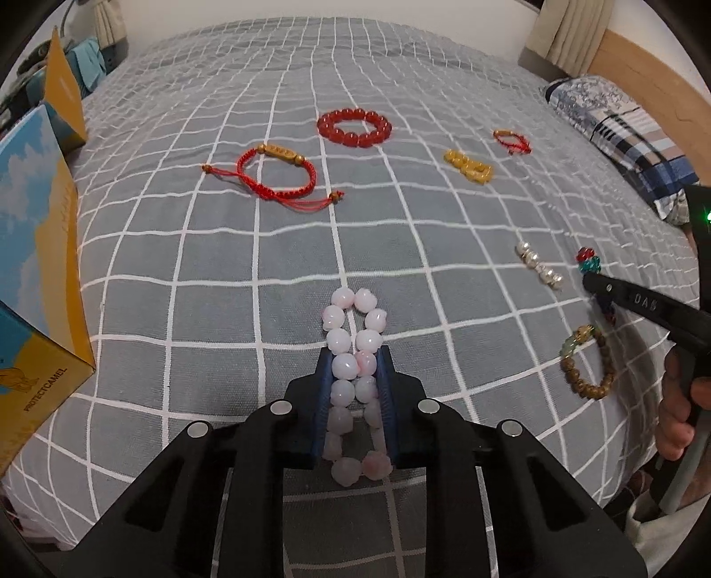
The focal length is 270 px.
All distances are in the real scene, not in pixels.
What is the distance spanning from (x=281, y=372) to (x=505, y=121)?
52.6cm

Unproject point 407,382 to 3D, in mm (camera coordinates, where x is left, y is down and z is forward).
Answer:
(-18, 30, 88)

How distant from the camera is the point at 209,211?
6.19 inches

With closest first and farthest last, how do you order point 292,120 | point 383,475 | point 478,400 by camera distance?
point 383,475 → point 478,400 → point 292,120

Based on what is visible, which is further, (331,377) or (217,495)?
(331,377)

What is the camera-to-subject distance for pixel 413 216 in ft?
0.576

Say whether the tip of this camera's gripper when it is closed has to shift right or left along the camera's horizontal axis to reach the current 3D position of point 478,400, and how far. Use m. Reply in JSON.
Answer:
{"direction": "right", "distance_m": 0.062}

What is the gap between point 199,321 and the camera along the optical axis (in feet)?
0.406

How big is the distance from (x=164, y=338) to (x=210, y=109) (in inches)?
11.14

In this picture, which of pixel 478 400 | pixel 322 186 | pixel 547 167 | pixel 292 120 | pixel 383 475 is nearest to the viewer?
pixel 383 475

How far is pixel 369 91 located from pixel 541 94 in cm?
87.7

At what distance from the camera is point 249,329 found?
5.01 inches

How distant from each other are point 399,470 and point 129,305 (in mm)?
162

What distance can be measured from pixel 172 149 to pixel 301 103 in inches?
6.13

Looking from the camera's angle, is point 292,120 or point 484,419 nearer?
point 484,419

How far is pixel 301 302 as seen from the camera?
139 millimetres

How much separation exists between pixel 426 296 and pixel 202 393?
0.409 feet

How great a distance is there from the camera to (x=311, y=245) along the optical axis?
15.5 centimetres

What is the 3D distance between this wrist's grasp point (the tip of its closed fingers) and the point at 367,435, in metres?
0.036

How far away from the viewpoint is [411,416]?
0.237 feet

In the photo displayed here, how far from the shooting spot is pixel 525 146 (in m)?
0.292

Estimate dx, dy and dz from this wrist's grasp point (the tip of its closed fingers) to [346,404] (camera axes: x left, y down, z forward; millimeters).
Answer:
(3, 14, -18)

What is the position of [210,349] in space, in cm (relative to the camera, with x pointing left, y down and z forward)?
(6.9, 2.8, 11.8)

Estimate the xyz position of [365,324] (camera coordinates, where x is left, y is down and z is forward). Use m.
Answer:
(-0.006, 0.016, 0.133)

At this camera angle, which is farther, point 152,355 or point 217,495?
point 152,355

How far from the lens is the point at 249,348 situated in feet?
0.401

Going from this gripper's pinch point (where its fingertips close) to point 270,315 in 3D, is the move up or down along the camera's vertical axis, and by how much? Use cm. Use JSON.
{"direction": "up", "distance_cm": 2.3}
